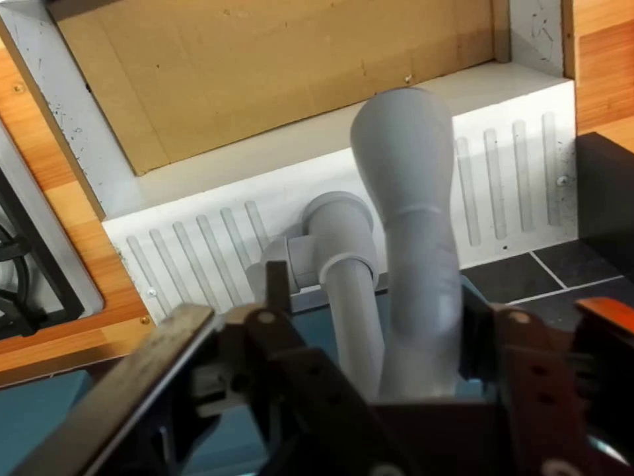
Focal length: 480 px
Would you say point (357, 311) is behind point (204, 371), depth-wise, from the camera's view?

yes

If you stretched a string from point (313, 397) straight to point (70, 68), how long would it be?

370mm

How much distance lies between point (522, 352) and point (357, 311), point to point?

151mm

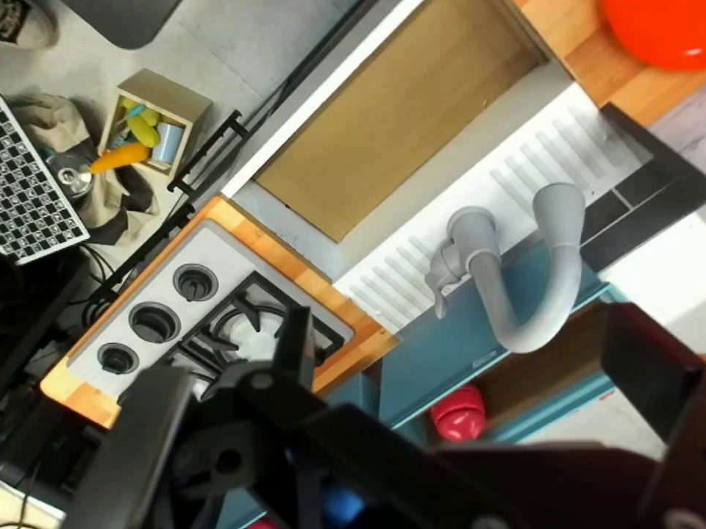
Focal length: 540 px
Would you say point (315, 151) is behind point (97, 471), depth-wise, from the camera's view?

yes

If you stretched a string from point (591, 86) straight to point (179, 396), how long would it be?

503mm

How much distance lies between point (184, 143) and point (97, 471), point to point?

1001mm

